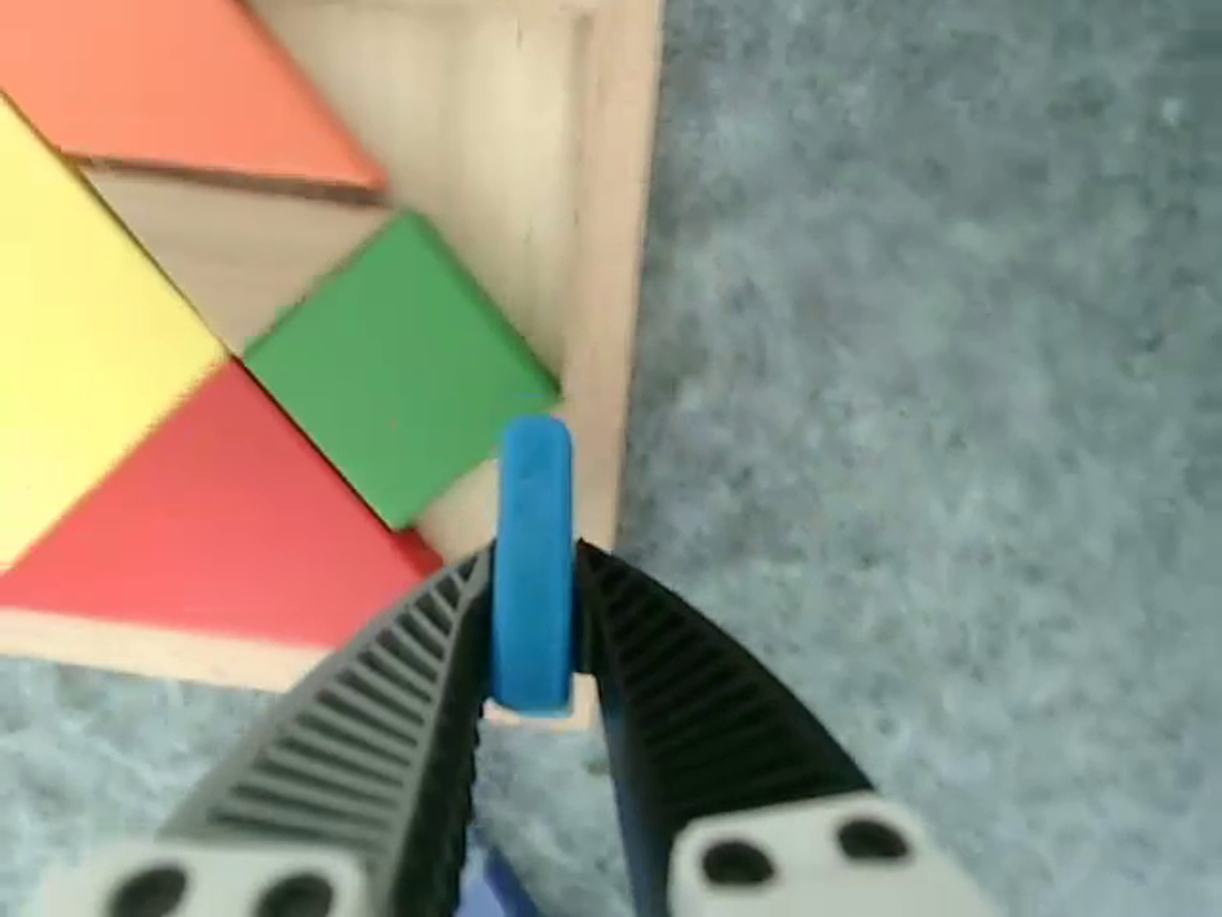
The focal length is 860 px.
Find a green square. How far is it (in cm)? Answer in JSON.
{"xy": [396, 363], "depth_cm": 13.1}
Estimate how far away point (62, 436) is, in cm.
14.0
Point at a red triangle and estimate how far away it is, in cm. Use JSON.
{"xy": [226, 533], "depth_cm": 14.3}
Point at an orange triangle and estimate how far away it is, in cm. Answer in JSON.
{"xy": [180, 85], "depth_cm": 12.3}
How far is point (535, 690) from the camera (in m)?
0.102
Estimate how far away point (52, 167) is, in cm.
12.8
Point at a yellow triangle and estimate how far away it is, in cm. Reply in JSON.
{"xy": [104, 348], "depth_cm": 13.5}
